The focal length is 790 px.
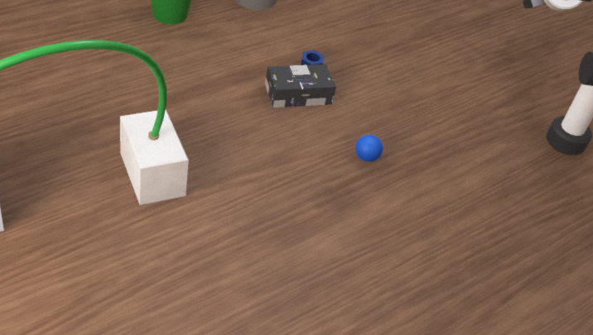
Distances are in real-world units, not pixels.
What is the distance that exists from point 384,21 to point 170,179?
0.64 metres

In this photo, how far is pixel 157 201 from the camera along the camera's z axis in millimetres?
1127

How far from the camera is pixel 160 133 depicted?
1.12 m

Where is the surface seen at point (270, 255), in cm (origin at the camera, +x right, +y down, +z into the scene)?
(-3.6, 12.1, 109.1)

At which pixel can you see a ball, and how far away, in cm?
(368, 148), 122.6 cm

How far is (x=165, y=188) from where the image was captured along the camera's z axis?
1.11 m

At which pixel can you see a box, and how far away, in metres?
(300, 85), 1.305 metres

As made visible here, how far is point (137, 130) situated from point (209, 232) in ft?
0.58

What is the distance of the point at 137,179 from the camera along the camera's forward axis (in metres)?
1.10

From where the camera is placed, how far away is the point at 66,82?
1.28 metres

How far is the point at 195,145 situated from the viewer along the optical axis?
48.15 inches

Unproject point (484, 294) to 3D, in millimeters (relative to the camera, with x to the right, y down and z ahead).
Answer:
(260, 176, 1099)

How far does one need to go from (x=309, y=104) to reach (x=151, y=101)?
26.2cm

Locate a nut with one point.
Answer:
(311, 58)

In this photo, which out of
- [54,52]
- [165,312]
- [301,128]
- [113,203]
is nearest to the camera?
[54,52]

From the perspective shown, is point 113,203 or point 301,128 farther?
point 301,128

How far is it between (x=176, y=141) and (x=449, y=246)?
1.378 ft

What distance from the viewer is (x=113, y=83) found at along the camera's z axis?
1300 mm

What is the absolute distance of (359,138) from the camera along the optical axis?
1245 mm

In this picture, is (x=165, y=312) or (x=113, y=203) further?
(x=113, y=203)
